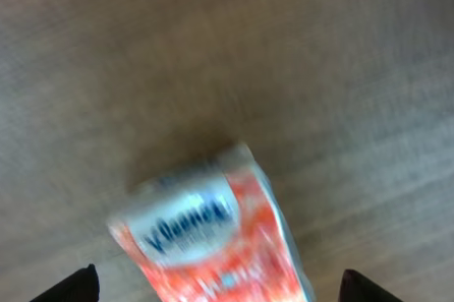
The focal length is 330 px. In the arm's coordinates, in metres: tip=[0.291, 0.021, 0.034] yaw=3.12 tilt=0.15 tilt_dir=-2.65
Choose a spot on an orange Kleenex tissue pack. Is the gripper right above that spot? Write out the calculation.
Orange Kleenex tissue pack: pixel (227, 276)
Spot straight below the gripper: (211, 249)
Error right in the image: about 0.005 m
Error up in the image: about -0.012 m
Image right, in the arm's axes = (cos(yaw), sin(yaw)) = (cos(3.12), sin(3.12)) = (-1.000, 0.022)
Image up, in the arm's axes = (-sin(yaw), cos(yaw)) = (-0.022, -1.000)
Move = error right * image right + error up * image up = 0.005 * (-1.000, 0.022) + (-0.012) * (-0.022, -1.000) = (-0.005, 0.012) m
New position = tip + move = (0.291, 0.021) + (-0.005, 0.012) = (0.286, 0.033) m
Length of the move = sqrt((-0.005)^2 + 0.012^2) = 0.013 m
Lined up (within 0.02 m)? 0.013 < 0.02, so yes
